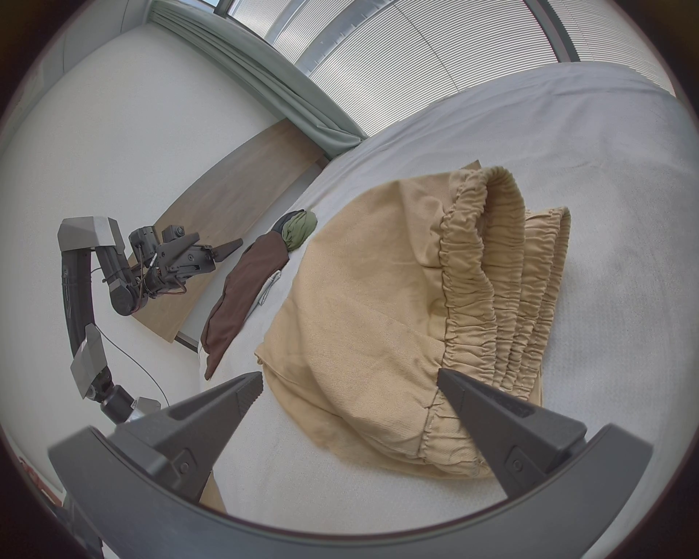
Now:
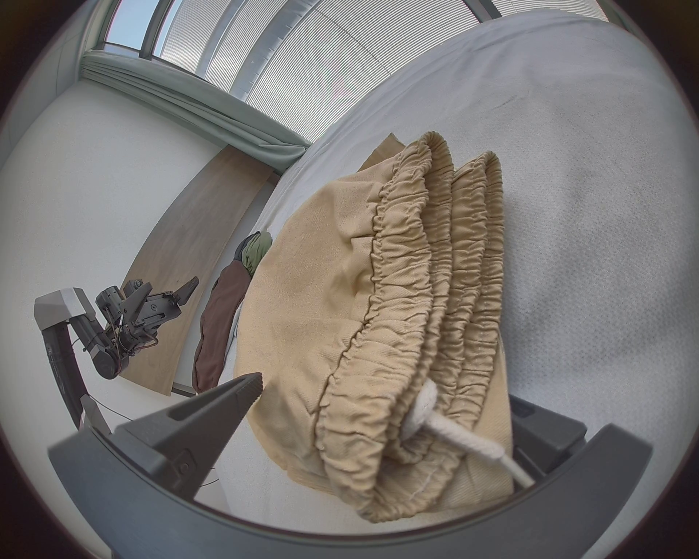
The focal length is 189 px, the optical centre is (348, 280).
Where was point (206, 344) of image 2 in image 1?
[227, 304]
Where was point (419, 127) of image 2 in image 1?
[495, 159]
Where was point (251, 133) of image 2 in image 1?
[311, 112]
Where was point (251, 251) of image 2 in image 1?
[294, 227]
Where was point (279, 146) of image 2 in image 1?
[336, 132]
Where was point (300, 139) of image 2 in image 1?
[358, 129]
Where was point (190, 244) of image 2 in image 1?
[228, 204]
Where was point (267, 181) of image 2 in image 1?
[315, 162]
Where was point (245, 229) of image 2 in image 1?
[286, 204]
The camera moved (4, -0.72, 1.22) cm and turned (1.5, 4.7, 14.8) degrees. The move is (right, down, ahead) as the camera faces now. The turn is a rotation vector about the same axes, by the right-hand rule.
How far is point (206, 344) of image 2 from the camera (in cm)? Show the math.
In image 1: (227, 304)
Lens distortion: too large to triangulate
Depth by eye ≈ 39.0 cm
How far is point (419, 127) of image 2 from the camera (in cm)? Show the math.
In image 1: (495, 159)
Lens distortion: too large to triangulate
Depth by eye ≈ 16.4 cm
